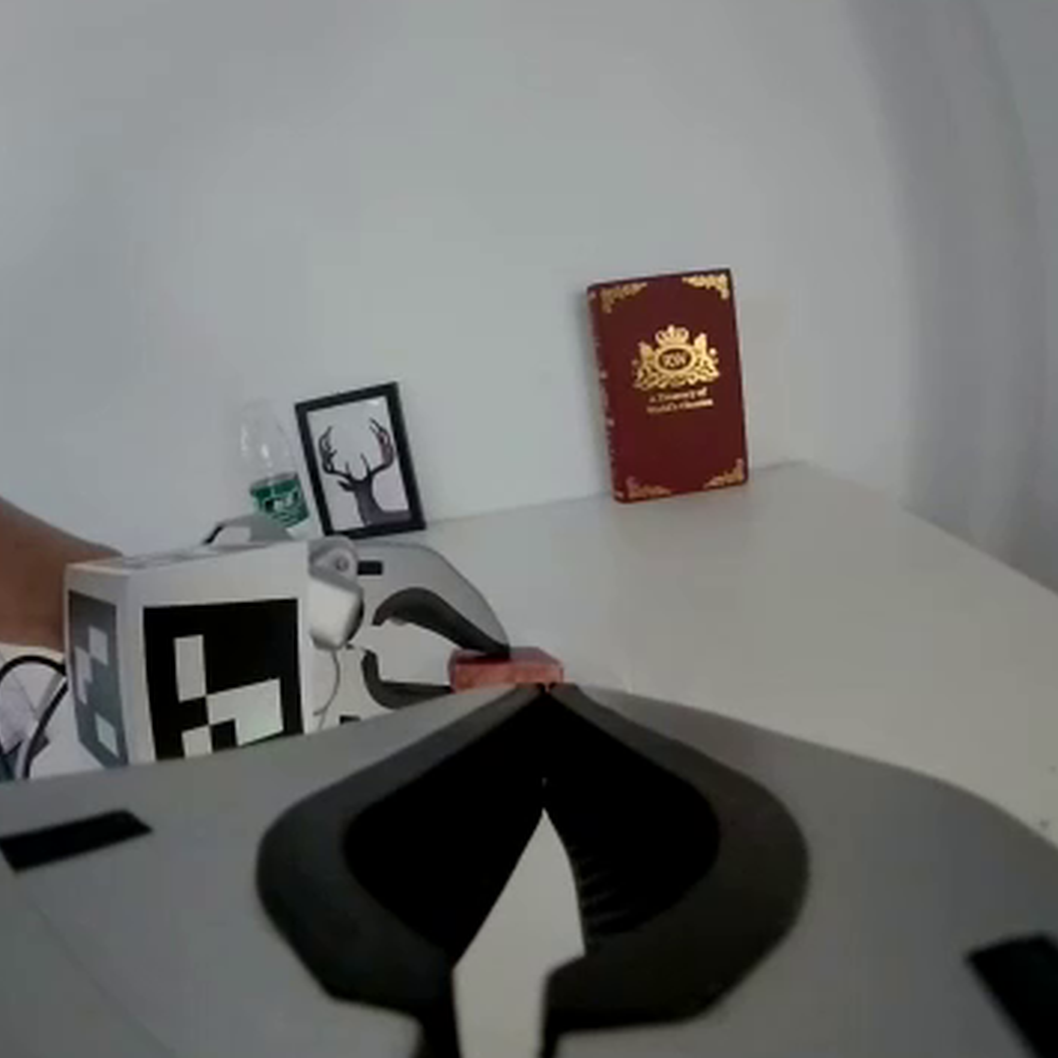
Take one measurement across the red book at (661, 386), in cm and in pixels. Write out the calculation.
Real size ≈ 17.3 cm
Edge pixels: (602, 393), (741, 378)
Size in the image = √((741 - 602)² + (393 - 378)²) = 140 px
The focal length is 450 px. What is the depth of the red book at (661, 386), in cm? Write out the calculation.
Depth = focal length · real size / size in the image = 450 · 17.3 / 140 = 55.6 cm
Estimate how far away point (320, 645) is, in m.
0.14
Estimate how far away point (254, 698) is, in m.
0.11
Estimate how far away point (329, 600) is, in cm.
14.1
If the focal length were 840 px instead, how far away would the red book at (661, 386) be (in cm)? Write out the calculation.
Depth = focal length · real size / size in the image = 840 · 17.3 / 140 = 103.8 cm
